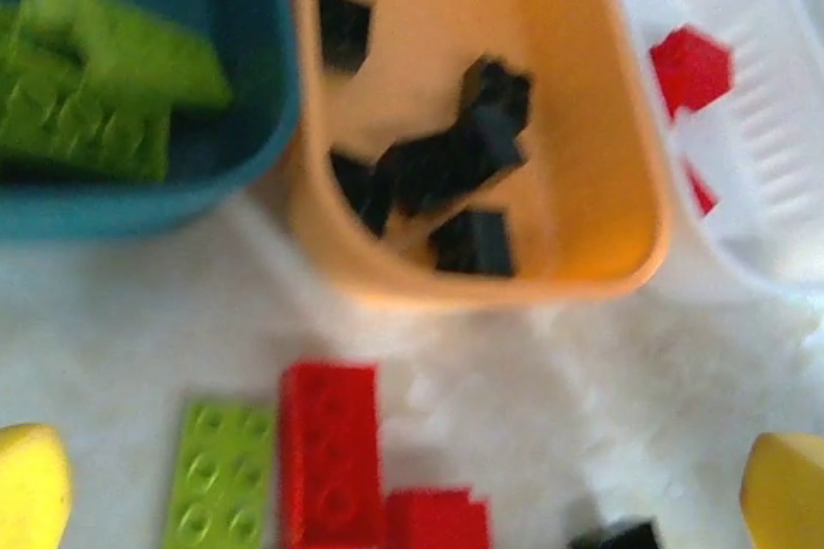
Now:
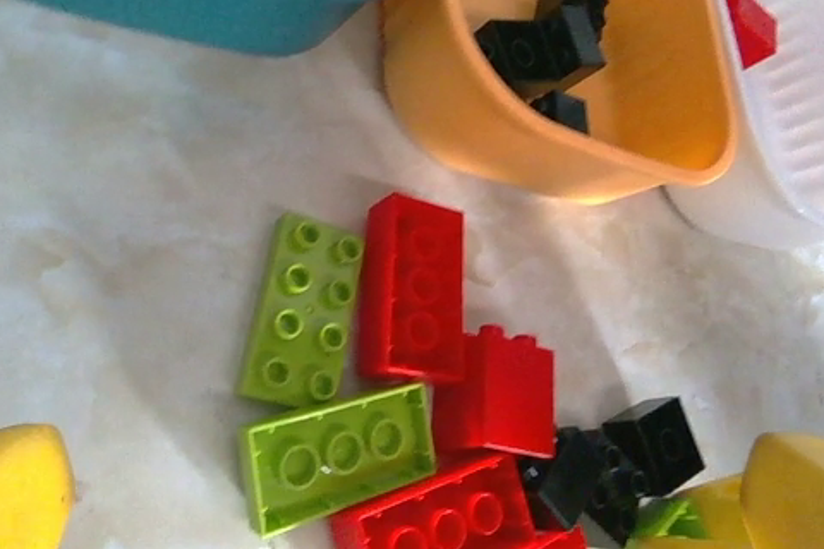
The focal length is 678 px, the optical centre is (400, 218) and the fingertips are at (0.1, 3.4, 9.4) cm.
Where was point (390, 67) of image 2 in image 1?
[294, 210]
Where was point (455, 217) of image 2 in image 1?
[365, 373]
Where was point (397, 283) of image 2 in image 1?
[307, 457]
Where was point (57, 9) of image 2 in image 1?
out of view
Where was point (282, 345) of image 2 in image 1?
out of view
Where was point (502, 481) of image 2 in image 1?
out of view
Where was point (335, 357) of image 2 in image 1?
[250, 545]
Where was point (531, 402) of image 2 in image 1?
out of view
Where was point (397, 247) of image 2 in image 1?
[306, 417]
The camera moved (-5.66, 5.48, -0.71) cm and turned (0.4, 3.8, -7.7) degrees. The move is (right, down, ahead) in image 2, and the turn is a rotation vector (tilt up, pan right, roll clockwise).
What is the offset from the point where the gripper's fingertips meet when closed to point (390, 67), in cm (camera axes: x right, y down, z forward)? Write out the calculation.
Match in image 1: (294, 210)
Lens distortion: small
Without the rotation = (294, 210) rotated by (-0.4, -3.8, 7.7) degrees = (249, 197)
Disparity in x = 249 - 390 = -141 px
Pixels from centre = 249 - 400 = -151 px
Depth = (focal length × move right - pixels from centre × move ahead) / disparity = (678 × (-5.66) - (-151) × (-0.71)) / (-141) = (-3837.48 - 107.21) / (-141) = -3944.69 / (-141) = 28.0 cm
Right of the camera = (x - centre x) × depth / focal length = (390 - 400) × 28.0 / 678 = -0.4 cm
Down from the camera = (y - centre y) × depth / focal length = (67 - 218) × 28.0 / 678 = -6.2 cm
Offset = (right, down, depth) - fingertips = (-0.4, -6.2, 28.0) - (0.1, 3.4, 9.4) = (-0.5, -9.6, 18.6) cm
Would the fingertips close on that exact spot? no
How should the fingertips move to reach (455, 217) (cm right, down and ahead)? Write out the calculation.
Match in image 1: (365, 373)
Lens distortion: small
Without the rotation = (365, 373) rotated by (-0.4, -3.8, 7.7) degrees = (299, 370)
Disparity in x = 299 - 455 = -156 px
Pixels from centre = 299 - 400 = -101 px
Depth = (focal length × move right - pixels from centre × move ahead) / disparity = (678 × (-5.66) - (-101) × (-0.71)) / (-156) = (-3837.48 - 71.71) / (-156) = -3909.19 / (-156) = 25.1 cm
Right of the camera = (x - centre x) × depth / focal length = (455 - 400) × 25.1 / 678 = 2.0 cm
Down from the camera = (y - centre y) × depth / focal length = (217 - 218) × 25.1 / 678 = 0.0 cm
Offset = (right, down, depth) - fingertips = (2.0, 0.0, 25.1) - (0.1, 3.4, 9.4) = (1.9, -3.4, 15.7) cm
Would the fingertips close on that exact spot? no
